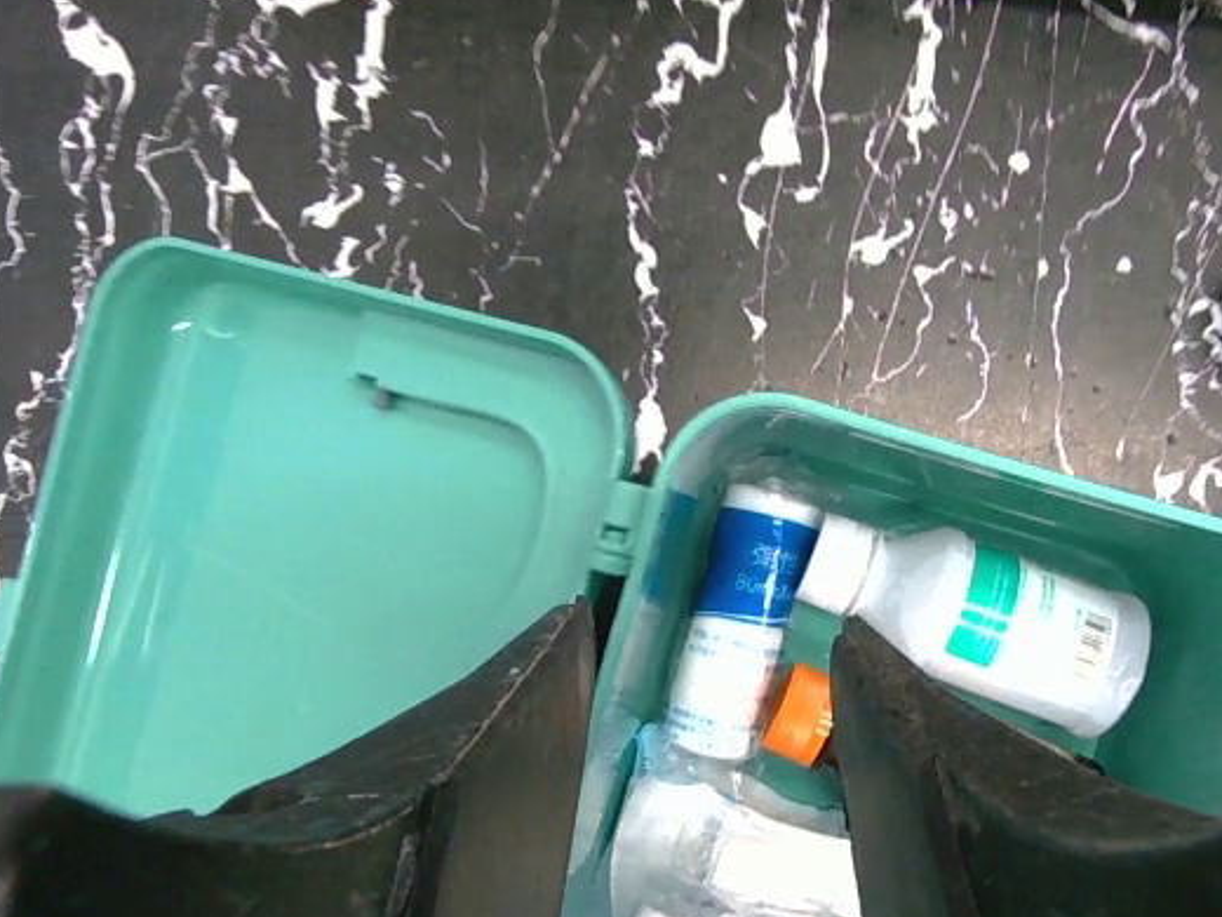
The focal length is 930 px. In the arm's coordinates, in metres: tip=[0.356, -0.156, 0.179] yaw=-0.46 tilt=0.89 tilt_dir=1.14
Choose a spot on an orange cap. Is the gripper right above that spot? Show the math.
Orange cap: at (800, 725)
Going straight down, the gripper lands at: (729, 591)
Error right in the picture ≈ 0.021 m
Error up in the picture ≈ -0.039 m
Picture right, in the arm's axes = (cos(yaw), sin(yaw)) = (cos(-0.46), sin(-0.46)) = (0.896, -0.444)
Picture up, in the arm's axes = (-sin(yaw), cos(yaw)) = (0.444, 0.896)
Move = error right × picture right + error up × picture up = 0.021 × (0.896, -0.444) + (-0.039) × (0.444, 0.896) = (0.002, -0.044) m
Target = tip + move = (0.356, -0.156) + (0.002, -0.044) = (0.358, -0.200) m
Length of the move = √(0.002² + (-0.044)²) = 0.044 m
Lined up (within 0.02 m)? 0.044 ≥ 0.02, so no
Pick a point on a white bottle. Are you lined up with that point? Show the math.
White bottle: at (1046, 643)
Going straight down, the gripper lands at: (729, 591)
Error right in the picture ≈ 0.090 m
Error up in the picture ≈ -0.013 m
Picture right, in the arm's axes = (cos(yaw), sin(yaw)) = (cos(-0.46), sin(-0.46)) = (0.896, -0.444)
Picture up, in the arm's axes = (-sin(yaw), cos(yaw)) = (0.444, 0.896)
Move = error right × picture right + error up × picture up = 0.090 × (0.896, -0.444) + (-0.013) × (0.444, 0.896) = (0.075, -0.052) m
Target = tip + move = (0.356, -0.156) + (0.075, -0.052) = (0.431, -0.208) m
Length of the move = √(0.075² + (-0.052)²) = 0.091 m
Lined up (within 0.02 m)? 0.091 ≥ 0.02, so no
